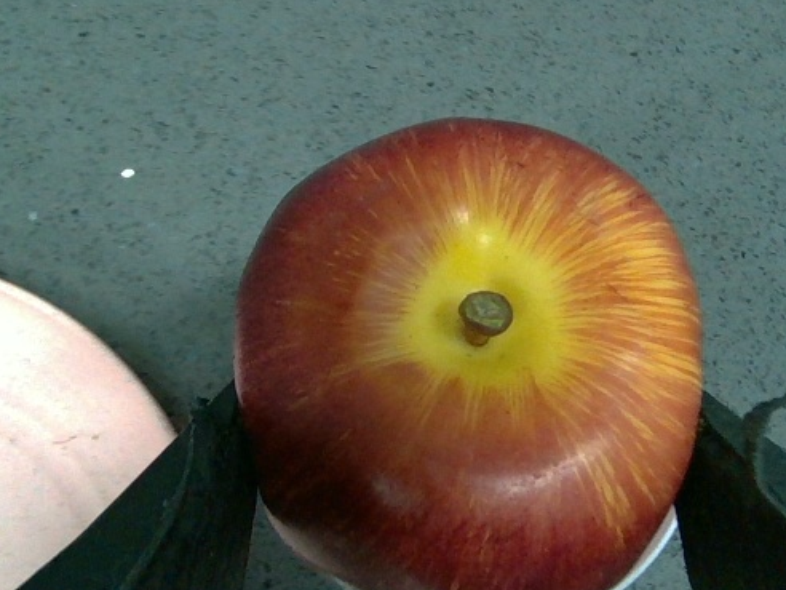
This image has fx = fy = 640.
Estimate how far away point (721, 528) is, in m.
0.081
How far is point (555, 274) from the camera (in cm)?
8.4
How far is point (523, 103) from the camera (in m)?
0.261
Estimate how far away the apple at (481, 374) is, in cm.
8.6
